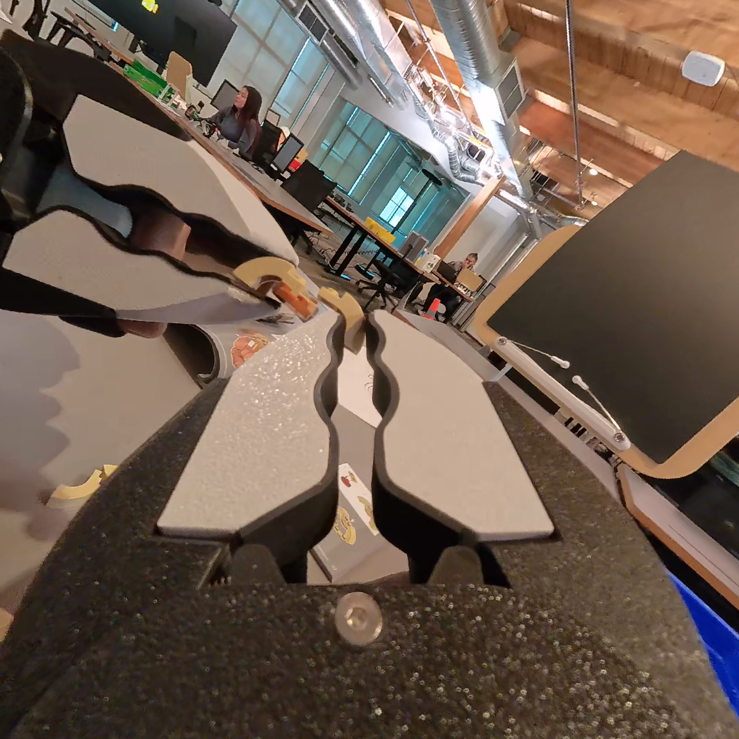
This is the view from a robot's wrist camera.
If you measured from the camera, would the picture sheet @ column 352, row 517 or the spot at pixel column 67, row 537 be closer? The spot at pixel column 67, row 537
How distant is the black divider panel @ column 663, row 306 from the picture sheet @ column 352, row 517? 50.6cm
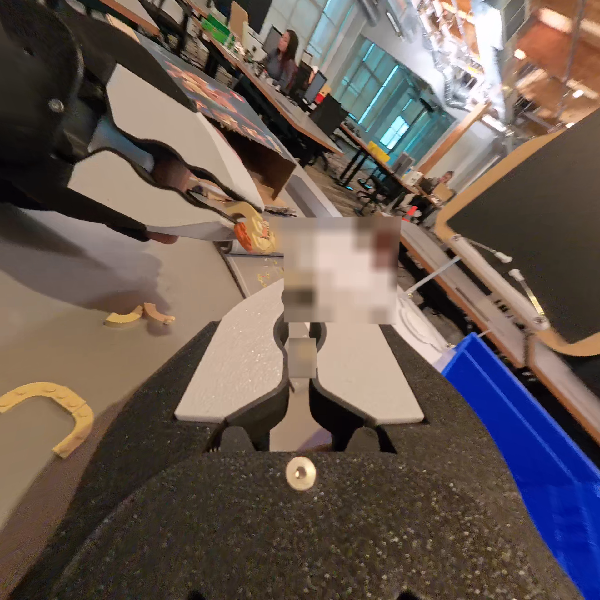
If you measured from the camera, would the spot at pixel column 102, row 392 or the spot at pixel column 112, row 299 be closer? The spot at pixel column 102, row 392
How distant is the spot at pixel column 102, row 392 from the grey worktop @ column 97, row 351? 3.1cm
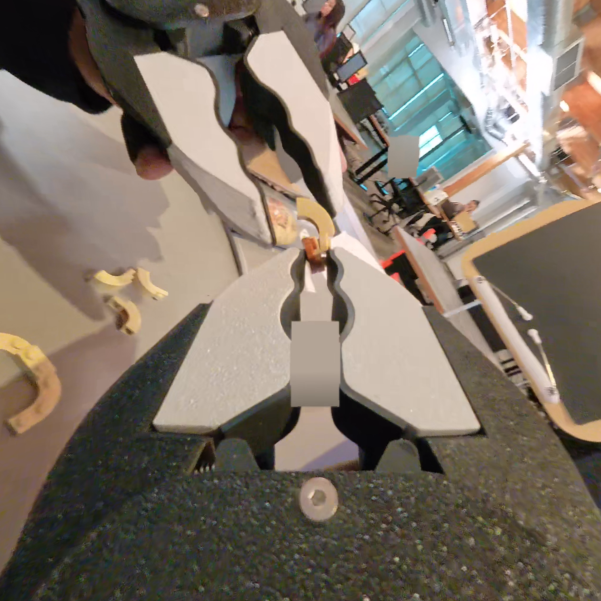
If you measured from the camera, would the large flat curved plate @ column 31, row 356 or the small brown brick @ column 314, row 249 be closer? The small brown brick
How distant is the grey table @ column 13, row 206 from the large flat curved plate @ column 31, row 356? 9.5cm
